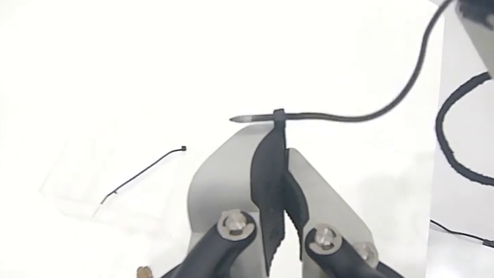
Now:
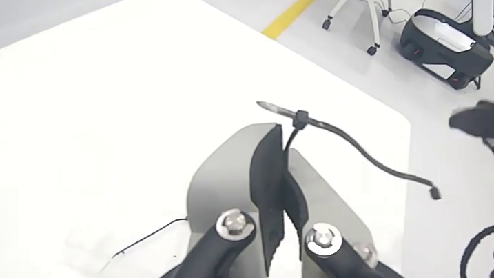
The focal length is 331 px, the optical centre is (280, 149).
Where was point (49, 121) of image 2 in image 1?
[17, 56]
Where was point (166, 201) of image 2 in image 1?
[157, 131]
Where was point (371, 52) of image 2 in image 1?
out of view
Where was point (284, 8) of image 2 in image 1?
out of view
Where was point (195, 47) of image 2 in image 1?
out of view
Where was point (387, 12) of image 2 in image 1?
out of view
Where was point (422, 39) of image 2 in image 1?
out of view
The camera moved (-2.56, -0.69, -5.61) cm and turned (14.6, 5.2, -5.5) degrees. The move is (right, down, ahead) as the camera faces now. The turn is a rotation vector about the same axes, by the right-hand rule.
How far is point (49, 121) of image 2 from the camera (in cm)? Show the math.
Same point in image 1: (17, 56)
Lens distortion: too large to triangulate
Estimated depth ~ 37.3 cm
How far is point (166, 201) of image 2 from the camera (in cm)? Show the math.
Same point in image 1: (157, 131)
Lens distortion: small
With the camera's turn undone = (157, 131) rotated by (-14.6, -5.2, 5.5) degrees = (118, 203)
Parallax in x = 118 - 166 = -48 px
Pixels from centre = 118 - 280 = -162 px
Depth = (focal length * move right - pixels from centre * move ahead) / parallax = (331 * (-2.56) - (-162) * (-5.61)) / (-48) = (-847.36 - 908.82) / (-48) = -1756.18 / (-48) = 36.6 cm
